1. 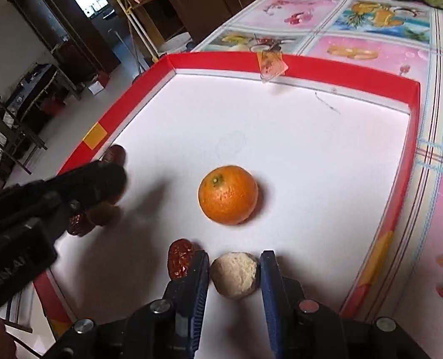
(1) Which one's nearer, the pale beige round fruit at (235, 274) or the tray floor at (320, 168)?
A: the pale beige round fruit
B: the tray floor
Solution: A: the pale beige round fruit
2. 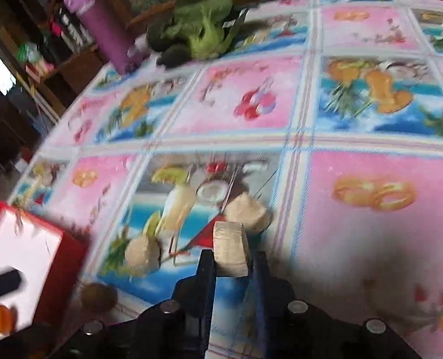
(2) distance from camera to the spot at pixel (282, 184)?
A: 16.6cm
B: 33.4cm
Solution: A: 16.6cm
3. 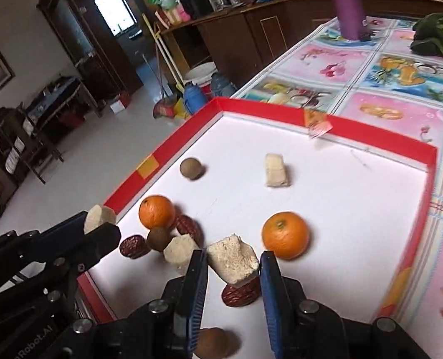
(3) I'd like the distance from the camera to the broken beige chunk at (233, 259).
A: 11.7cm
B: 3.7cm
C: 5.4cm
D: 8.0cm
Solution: A: 11.7cm
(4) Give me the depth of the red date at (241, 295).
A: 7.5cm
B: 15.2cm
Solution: B: 15.2cm
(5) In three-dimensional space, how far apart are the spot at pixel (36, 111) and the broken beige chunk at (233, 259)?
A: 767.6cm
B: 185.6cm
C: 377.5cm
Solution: C: 377.5cm
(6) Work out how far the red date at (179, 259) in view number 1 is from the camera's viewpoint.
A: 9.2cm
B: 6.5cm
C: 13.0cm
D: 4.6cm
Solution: C: 13.0cm
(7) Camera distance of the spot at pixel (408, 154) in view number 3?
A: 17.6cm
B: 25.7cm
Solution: A: 17.6cm
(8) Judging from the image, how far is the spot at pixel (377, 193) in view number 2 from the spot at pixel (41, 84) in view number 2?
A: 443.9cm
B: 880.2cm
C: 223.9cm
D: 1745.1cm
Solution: C: 223.9cm
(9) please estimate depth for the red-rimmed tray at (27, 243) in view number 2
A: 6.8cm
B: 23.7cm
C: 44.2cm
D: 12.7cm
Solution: B: 23.7cm
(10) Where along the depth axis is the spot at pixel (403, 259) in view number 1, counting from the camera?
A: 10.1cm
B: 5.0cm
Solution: A: 10.1cm
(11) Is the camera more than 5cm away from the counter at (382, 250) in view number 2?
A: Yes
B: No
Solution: A: Yes
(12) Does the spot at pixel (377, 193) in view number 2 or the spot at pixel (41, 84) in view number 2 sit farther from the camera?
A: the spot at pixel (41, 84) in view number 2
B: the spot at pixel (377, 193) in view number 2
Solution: A: the spot at pixel (41, 84) in view number 2
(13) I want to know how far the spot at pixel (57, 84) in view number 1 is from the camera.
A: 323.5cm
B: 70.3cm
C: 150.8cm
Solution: A: 323.5cm
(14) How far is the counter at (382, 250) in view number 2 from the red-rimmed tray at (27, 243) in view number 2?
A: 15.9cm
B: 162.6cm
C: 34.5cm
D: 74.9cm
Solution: C: 34.5cm
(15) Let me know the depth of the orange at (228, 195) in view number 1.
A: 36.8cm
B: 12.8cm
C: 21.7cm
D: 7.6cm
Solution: B: 12.8cm
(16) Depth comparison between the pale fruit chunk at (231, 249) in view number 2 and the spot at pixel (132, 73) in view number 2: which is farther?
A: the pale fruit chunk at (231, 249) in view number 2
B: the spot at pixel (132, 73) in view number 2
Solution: B: the spot at pixel (132, 73) in view number 2
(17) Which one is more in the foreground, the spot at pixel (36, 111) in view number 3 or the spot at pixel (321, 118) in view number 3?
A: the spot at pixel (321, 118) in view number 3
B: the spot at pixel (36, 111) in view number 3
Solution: A: the spot at pixel (321, 118) in view number 3
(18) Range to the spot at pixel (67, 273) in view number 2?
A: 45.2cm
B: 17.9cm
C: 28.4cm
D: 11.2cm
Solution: B: 17.9cm
